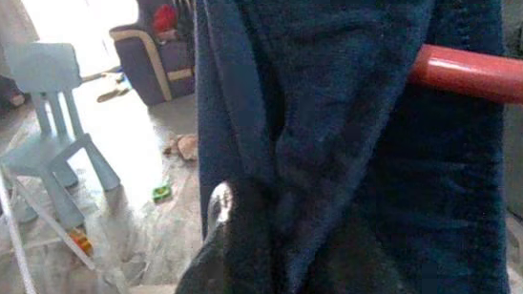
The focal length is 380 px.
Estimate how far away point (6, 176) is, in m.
0.890
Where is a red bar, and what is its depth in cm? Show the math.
Location: (500, 80)
Endpoints: (483, 98), (490, 55)
Apparent size = sqrt((490 - 483)^2 + (98 - 55)^2) = 44 px
Real size: about 1.1 cm
Distance from the camera = focal length * real size / apparent size = 380 * 1.1 / 44 = 9.5 cm
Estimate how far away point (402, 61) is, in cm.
7.7
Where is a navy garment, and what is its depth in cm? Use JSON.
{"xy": [312, 31], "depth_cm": 8.4}
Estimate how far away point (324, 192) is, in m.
0.068
